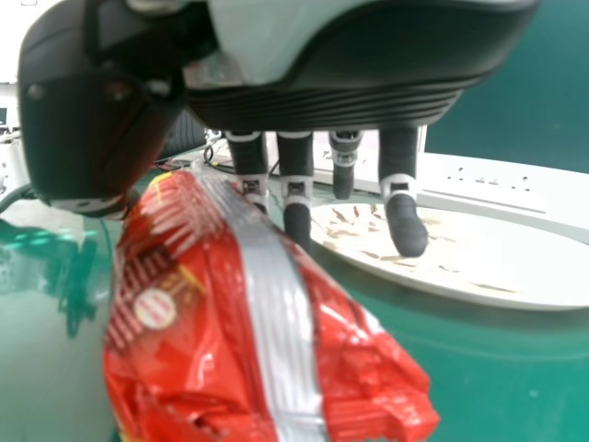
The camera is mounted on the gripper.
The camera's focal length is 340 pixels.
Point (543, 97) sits 50.2 centimeters from the camera.
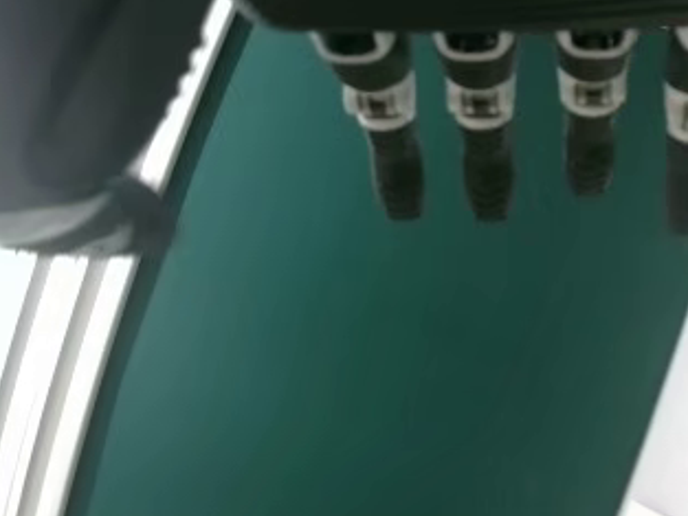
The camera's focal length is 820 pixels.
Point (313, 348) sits 72.1 centimeters from the camera.
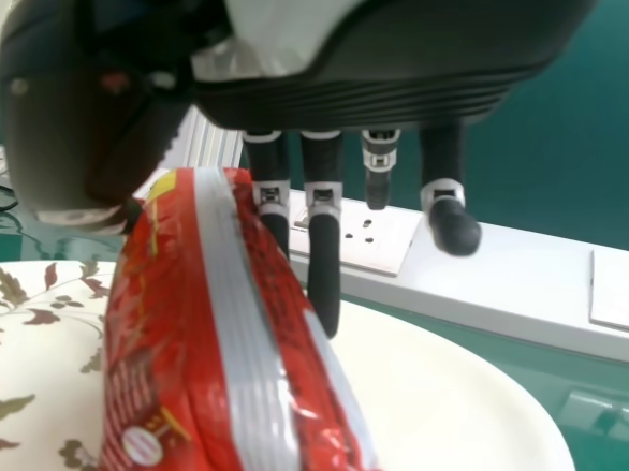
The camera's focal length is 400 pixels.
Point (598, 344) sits 28.1 centimeters from the camera.
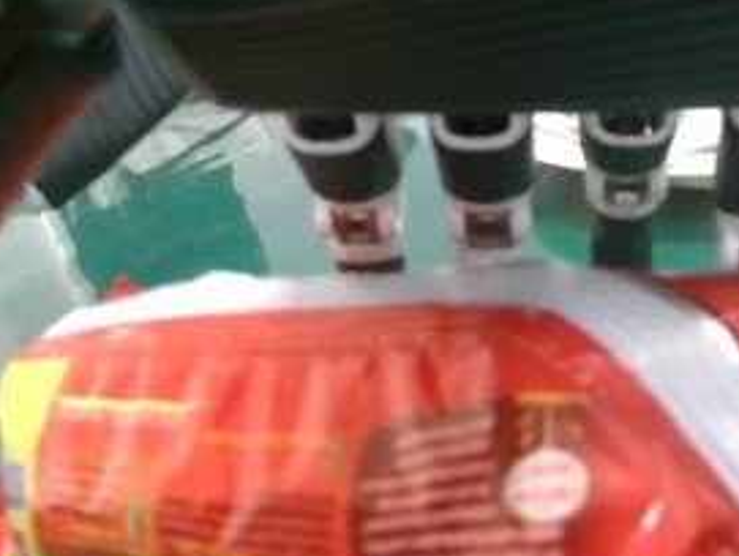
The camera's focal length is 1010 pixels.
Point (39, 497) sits 14.2 centimeters from the camera.
